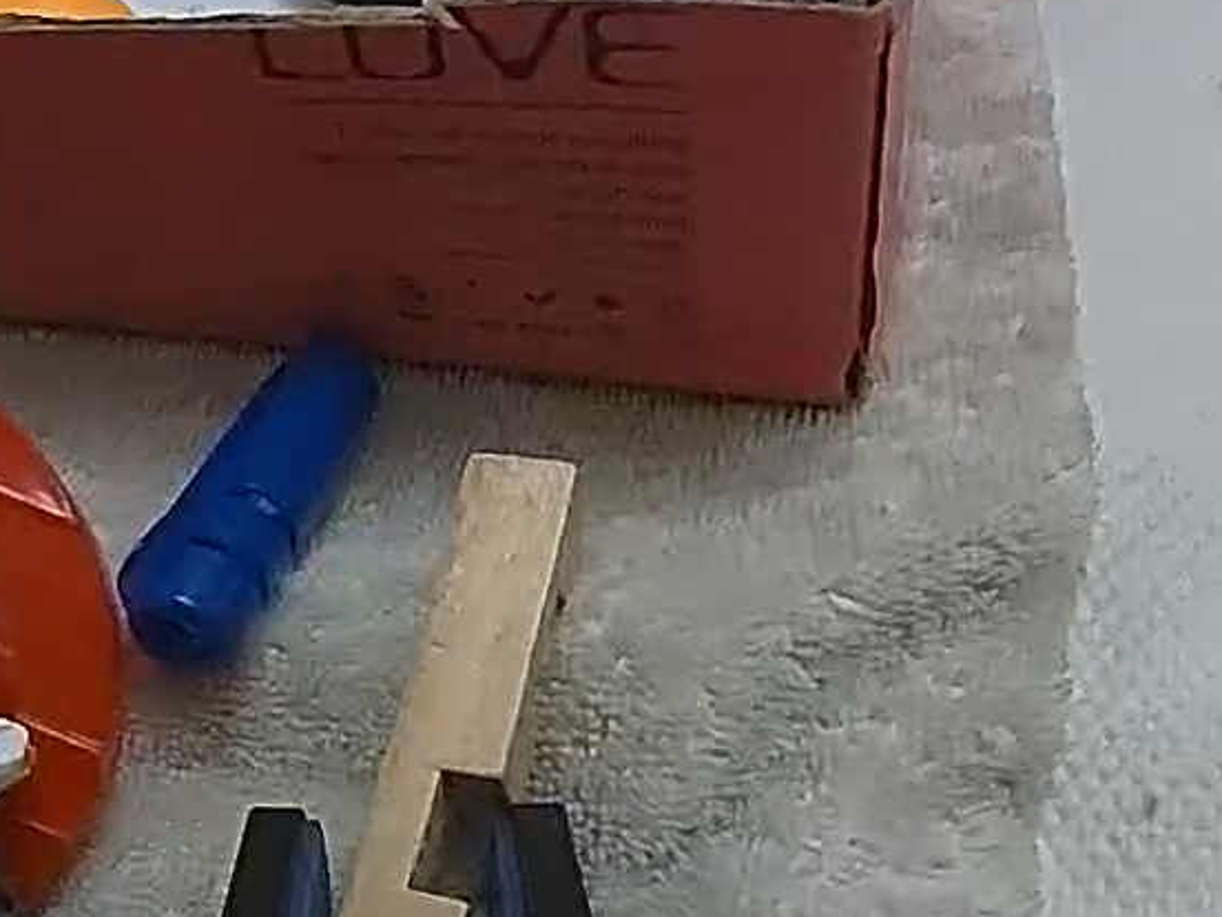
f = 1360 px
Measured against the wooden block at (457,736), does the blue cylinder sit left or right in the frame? Left
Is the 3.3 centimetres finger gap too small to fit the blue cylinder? No
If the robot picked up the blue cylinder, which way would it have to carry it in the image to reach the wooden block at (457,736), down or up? Down
